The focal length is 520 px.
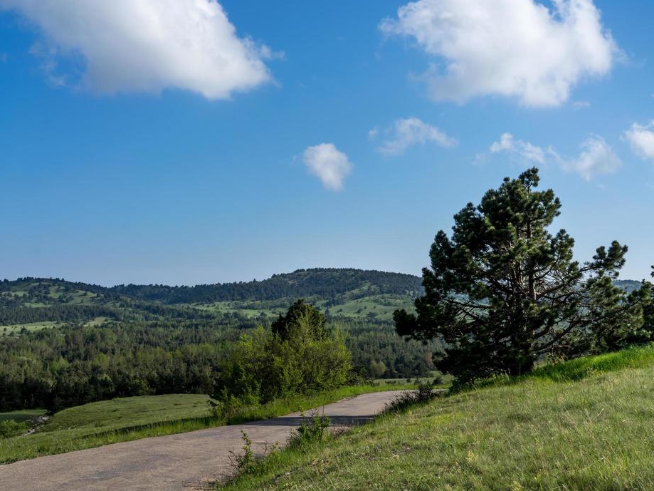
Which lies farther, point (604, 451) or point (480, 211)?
point (480, 211)

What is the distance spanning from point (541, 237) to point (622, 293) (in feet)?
14.0

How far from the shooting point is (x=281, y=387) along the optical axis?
33.4 m

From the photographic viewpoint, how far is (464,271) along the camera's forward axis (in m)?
23.3

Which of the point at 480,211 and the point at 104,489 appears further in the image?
the point at 480,211

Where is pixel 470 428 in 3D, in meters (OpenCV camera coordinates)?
(2.95, 3.73, 10.74)

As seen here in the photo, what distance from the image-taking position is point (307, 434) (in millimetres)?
14269

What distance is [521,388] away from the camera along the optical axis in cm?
1671

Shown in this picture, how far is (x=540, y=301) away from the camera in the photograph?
23893 mm

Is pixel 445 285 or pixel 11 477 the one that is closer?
pixel 11 477

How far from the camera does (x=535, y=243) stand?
2261 cm

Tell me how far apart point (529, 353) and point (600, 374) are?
639 cm

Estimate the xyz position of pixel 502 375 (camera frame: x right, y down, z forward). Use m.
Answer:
(7.57, 5.58, 22.44)

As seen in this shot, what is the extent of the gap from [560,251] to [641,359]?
6019mm

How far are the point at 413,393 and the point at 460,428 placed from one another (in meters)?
14.9

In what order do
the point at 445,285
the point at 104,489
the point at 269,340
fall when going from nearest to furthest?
the point at 104,489 → the point at 445,285 → the point at 269,340

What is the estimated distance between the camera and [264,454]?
13.8m

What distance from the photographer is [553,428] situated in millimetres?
9157

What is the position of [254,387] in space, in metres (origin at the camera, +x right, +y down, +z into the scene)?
(-4.58, 8.97, 33.46)

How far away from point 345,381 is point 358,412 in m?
17.7

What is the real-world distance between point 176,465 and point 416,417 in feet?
21.4

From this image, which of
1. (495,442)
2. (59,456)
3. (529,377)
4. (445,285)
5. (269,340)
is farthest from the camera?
(269,340)

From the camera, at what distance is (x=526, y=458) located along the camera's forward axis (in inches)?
292
